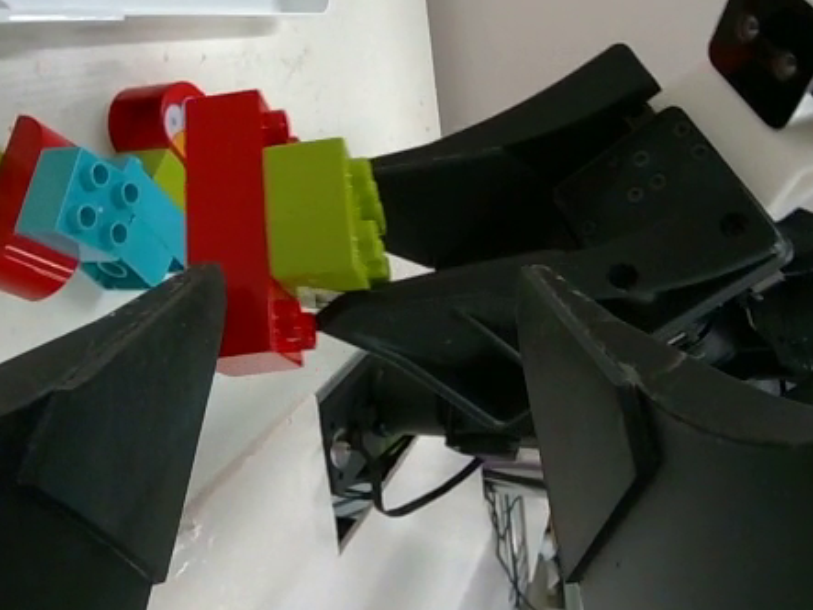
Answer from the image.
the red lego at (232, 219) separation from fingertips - 4.1 cm.
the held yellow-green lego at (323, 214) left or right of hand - Left.
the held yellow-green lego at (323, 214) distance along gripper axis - 2.0 cm.
